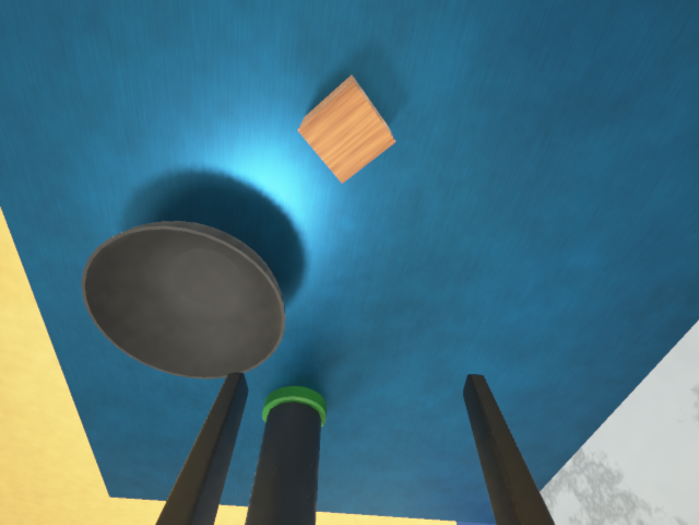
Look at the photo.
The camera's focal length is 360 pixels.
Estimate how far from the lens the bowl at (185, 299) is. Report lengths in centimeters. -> 40.3 centimeters
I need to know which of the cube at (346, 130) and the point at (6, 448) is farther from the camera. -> the point at (6, 448)
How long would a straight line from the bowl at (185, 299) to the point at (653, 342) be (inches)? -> 22.9 inches
